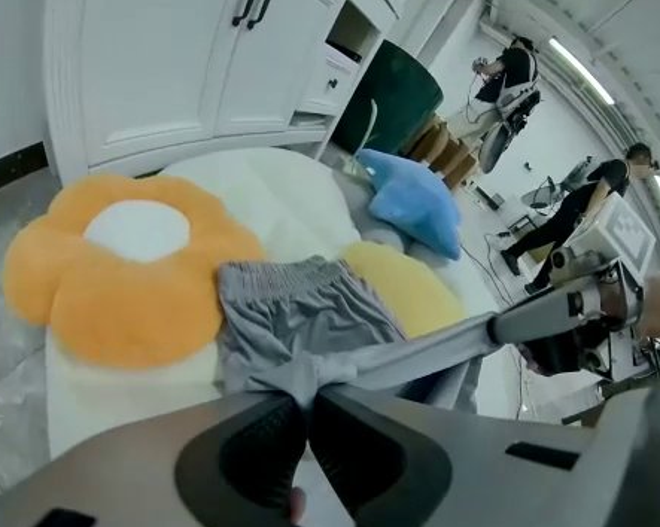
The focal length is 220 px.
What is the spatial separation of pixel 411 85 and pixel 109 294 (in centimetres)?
148.5

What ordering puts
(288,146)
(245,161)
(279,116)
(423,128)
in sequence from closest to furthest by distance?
(245,161) → (279,116) → (288,146) → (423,128)

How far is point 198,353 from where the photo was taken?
0.650ft

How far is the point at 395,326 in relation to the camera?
29.5 cm

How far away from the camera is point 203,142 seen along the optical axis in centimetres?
45.3

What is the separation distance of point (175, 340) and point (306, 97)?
76.3 centimetres

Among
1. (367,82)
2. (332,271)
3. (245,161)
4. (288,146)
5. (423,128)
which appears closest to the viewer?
(332,271)

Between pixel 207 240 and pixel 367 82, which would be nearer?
pixel 207 240

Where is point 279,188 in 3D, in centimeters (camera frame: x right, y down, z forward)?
(-10.8, -16.5, 46.8)

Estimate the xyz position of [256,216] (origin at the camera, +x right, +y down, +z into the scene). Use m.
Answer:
(-0.131, -0.086, 0.390)

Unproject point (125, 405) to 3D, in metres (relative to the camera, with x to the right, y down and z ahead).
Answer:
(-0.173, 0.122, 0.127)

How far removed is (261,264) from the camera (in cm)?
25.1

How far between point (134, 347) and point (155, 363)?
2.3 cm

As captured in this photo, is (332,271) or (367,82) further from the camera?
(367,82)

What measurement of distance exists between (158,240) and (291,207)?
0.278 m

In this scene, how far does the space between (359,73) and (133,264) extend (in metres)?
0.988

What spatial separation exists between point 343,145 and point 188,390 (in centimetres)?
154.2

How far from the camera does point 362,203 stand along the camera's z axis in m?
0.557

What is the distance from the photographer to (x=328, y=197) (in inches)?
20.56

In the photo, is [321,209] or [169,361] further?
[321,209]

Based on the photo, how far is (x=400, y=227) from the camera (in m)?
0.535

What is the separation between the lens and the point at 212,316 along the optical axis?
189 millimetres

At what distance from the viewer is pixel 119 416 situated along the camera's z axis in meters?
0.118
